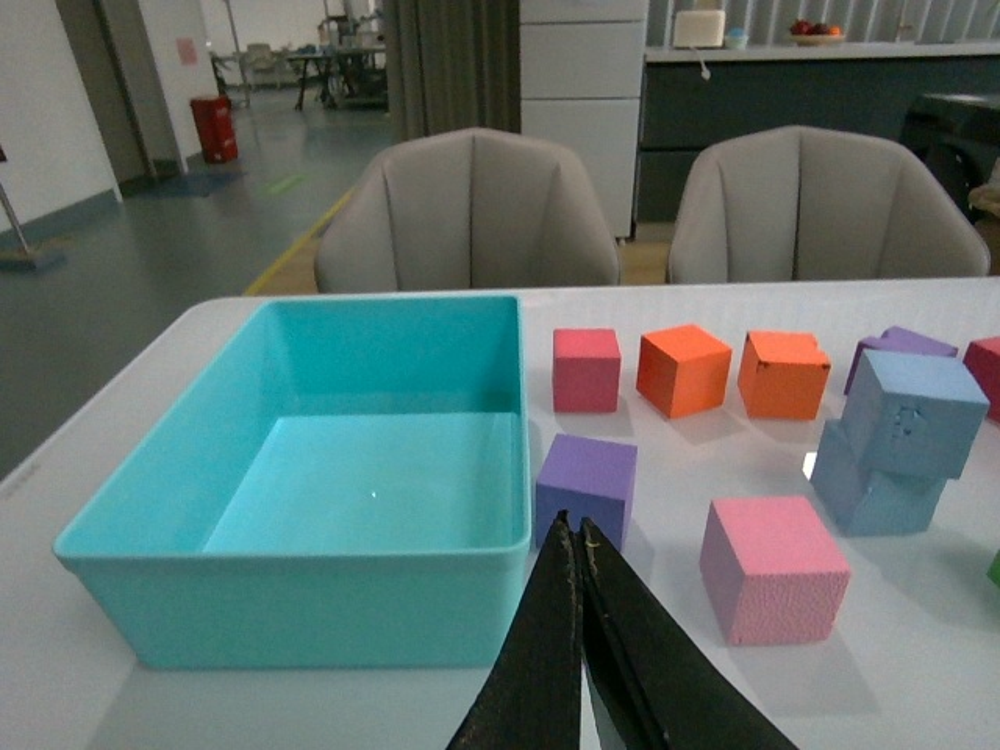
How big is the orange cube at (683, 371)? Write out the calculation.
True span ≈ 8.6 cm
Edge pixels: (679, 415), (688, 325)
Apparent span = √((688 − 679)² + (415 − 325)²) = 90 px
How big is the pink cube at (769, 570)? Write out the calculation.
True span ≈ 8.7 cm
Edge pixels: (702, 573), (849, 567)
Apparent span = √((849 − 702)² + (573 − 567)²) = 147 px
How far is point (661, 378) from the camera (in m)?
0.563
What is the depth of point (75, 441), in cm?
56.0
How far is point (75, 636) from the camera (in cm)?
38.1
